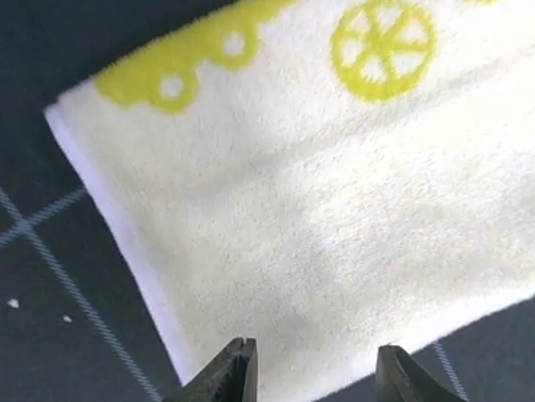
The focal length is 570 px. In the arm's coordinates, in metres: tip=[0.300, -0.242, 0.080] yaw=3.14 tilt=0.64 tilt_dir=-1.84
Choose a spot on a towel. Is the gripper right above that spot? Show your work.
Towel: at (374, 153)
Spot straight below the gripper: (291, 307)
Gap right in the image ≈ 0.029 m
Gap up in the image ≈ 0.051 m
Image right, in the arm's axes = (cos(yaw), sin(yaw)) = (cos(3.14), sin(3.14)) = (-1.000, 0.002)
Image up, in the arm's axes = (-sin(yaw), cos(yaw)) = (-0.002, -1.000)
Move = gap right × image right + gap up × image up = 0.029 × (-1.000, 0.002) + 0.051 × (-0.002, -1.000) = (-0.029, -0.051) m
Goal = tip + move = (0.300, -0.242) + (-0.029, -0.051) = (0.271, -0.293) m
Length of the move = √((-0.029)² + (-0.051)²) = 0.059 m
Lined up (within 0.02 m)? 0.059 ≥ 0.02, so no
